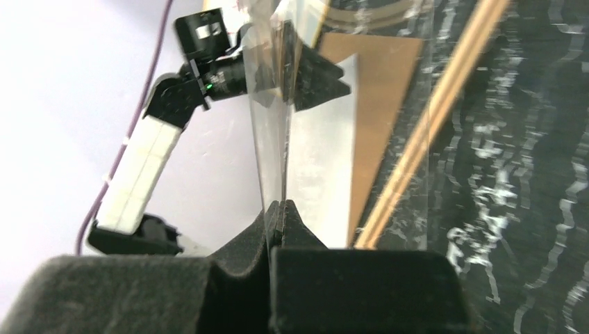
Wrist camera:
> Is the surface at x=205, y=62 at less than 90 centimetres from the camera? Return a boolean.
True
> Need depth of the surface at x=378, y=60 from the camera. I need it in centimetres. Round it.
Around 53 centimetres.
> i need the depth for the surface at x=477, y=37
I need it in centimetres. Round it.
Around 36 centimetres.
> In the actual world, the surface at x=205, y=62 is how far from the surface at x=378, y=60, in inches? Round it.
Around 12 inches.
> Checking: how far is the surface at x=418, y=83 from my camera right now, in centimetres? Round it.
Around 45 centimetres.
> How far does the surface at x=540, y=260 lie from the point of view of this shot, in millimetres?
Around 300 millimetres.
